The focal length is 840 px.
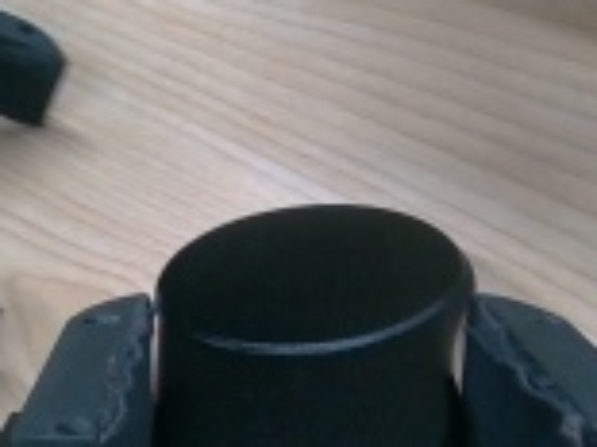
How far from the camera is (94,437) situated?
0.07 m

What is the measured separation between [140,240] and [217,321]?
0.08m

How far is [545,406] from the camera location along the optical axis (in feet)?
0.25

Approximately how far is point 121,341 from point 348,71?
120mm

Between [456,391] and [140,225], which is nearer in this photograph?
[456,391]

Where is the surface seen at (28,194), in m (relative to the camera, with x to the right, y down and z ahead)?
(-0.062, -0.006, 0.190)

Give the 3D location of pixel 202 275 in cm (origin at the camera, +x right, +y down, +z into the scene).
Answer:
(-1.3, 0.7, 10.9)

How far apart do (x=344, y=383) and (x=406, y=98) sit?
0.10m

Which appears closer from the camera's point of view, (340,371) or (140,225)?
(340,371)

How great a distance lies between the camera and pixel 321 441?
87 millimetres

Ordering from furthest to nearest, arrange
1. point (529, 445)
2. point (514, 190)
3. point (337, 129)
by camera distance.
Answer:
point (337, 129), point (514, 190), point (529, 445)

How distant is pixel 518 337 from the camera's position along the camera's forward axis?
9.0 centimetres

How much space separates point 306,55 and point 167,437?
0.425 feet

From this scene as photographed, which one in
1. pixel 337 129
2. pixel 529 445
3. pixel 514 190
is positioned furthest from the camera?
pixel 337 129

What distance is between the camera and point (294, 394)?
90mm

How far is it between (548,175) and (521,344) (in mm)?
82

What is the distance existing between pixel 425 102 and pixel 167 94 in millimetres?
62

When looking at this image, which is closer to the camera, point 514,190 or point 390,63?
point 514,190

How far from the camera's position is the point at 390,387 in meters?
0.09

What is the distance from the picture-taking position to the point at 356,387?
9.1 cm

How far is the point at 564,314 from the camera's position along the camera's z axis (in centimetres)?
14.3

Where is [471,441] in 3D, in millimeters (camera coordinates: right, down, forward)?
(19, 24, 93)

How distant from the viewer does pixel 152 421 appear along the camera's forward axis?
88 mm
